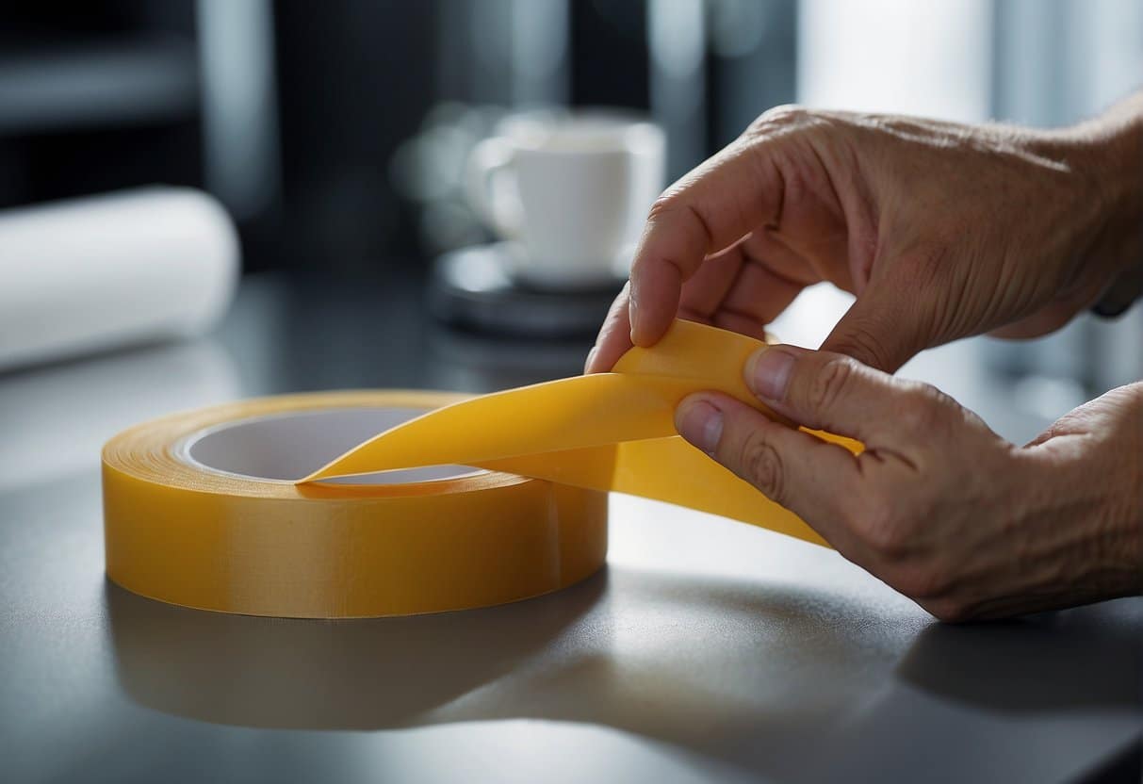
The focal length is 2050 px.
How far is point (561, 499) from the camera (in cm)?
55.2
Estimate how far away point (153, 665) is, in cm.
51.4
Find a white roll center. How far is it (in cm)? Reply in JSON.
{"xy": [303, 446], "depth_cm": 62.0}
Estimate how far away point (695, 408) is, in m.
0.536
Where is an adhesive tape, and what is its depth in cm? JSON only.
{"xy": [400, 515], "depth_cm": 52.5}
